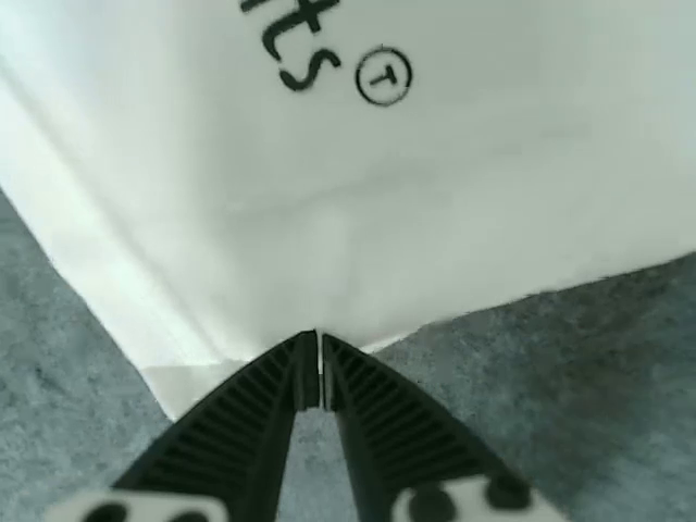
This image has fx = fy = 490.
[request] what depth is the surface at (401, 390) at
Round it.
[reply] Depth: 11 cm.
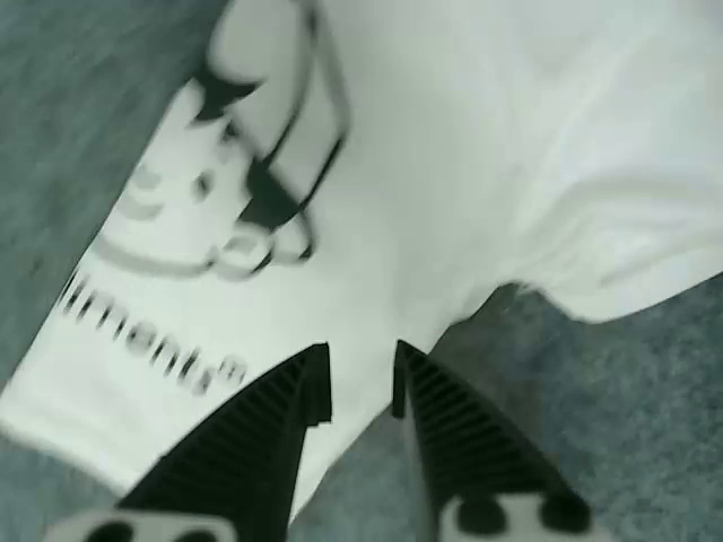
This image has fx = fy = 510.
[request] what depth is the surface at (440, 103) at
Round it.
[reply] Depth: 19 cm.
